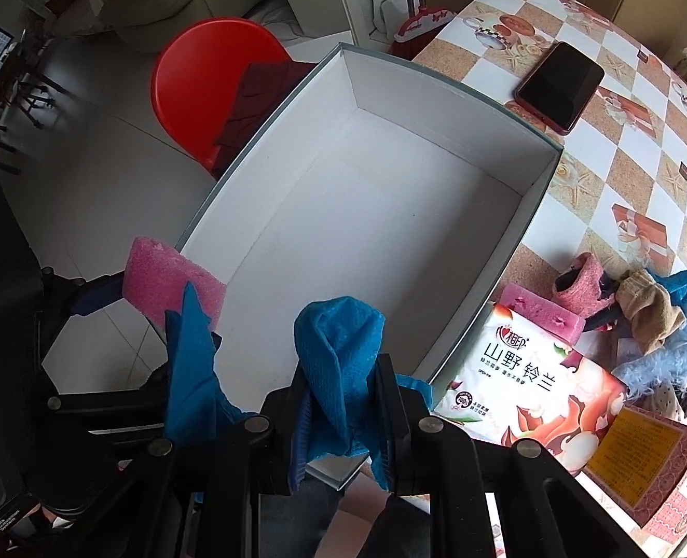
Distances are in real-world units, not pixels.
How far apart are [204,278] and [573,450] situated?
0.288m

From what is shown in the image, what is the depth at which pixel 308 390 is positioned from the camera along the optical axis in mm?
95

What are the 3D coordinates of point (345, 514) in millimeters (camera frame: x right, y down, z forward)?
(3, 622, 680)

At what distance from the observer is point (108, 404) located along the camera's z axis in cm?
10.2

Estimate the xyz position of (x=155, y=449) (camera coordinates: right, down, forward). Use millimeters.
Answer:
(-47, 43, 61)

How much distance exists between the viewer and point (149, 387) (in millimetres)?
121

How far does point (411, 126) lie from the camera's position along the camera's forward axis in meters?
0.288

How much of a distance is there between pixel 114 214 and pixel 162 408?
1.404 m

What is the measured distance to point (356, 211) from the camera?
0.981ft

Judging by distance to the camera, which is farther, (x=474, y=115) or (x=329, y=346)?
(x=474, y=115)

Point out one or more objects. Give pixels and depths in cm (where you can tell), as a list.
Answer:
- black phone (560,82): 26.0 cm
- red carton (655,467)
- blue cloth (337,358): 10.4 cm
- box (370,216): 29.6 cm
- tissue pack (530,372): 19.3 cm
- checkered table (655,144)

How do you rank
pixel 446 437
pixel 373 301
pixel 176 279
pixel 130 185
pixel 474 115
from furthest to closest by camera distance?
pixel 130 185 → pixel 373 301 → pixel 474 115 → pixel 176 279 → pixel 446 437

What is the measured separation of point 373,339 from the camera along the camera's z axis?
110 millimetres

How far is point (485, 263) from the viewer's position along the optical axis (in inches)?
10.56

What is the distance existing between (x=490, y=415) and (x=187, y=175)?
118.5 centimetres

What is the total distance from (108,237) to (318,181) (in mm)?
1287

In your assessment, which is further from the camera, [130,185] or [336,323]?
[130,185]

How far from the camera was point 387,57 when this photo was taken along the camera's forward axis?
21.4cm
